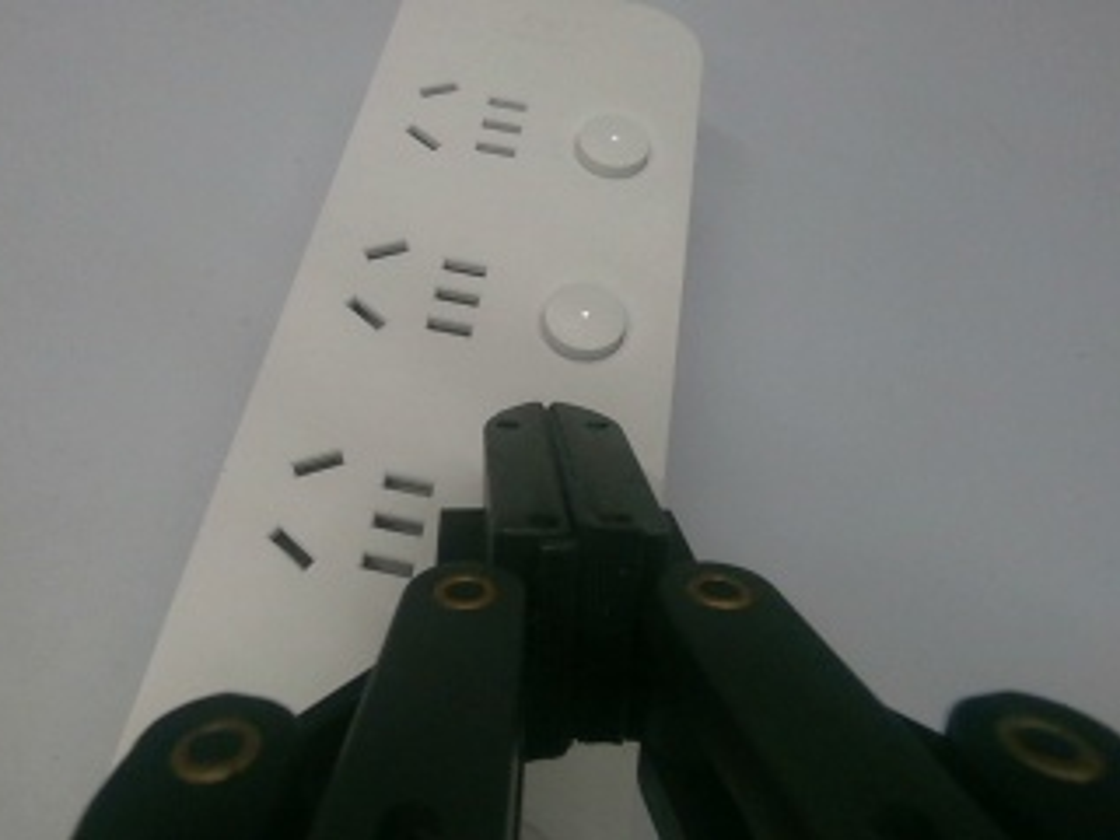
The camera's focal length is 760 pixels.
Give me the width of the round button at <586, 320>, please. Use mm. Just the number. 14
how far the power strip at <484, 302> from the round button at <586, 320>
Use mm. Just the number. 17
Tell me the distance between the camera and the power strip. Use mm. Just the number. 130
